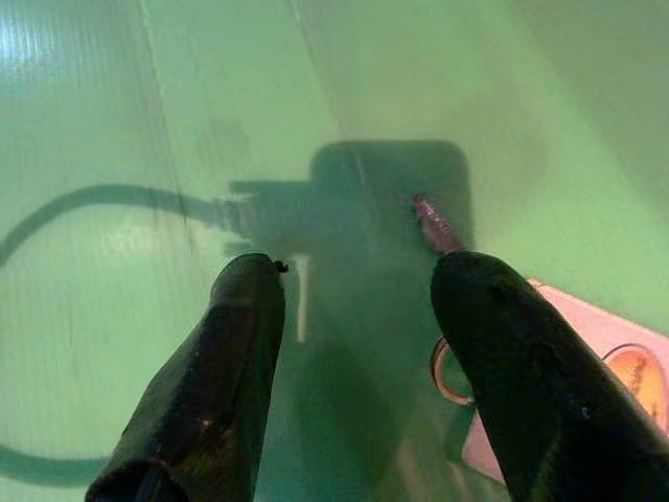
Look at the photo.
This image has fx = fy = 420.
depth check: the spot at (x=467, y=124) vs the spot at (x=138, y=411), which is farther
the spot at (x=467, y=124)
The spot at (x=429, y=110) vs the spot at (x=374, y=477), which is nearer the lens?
the spot at (x=374, y=477)
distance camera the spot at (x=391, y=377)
approx. 10.9 centimetres
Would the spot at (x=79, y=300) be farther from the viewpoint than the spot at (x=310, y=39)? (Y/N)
N
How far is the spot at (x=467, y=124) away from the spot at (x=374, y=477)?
approx. 10.1 centimetres
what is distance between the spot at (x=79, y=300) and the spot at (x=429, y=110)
approx. 11.2 centimetres
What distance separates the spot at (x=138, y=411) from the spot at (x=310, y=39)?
approx. 12.0 centimetres
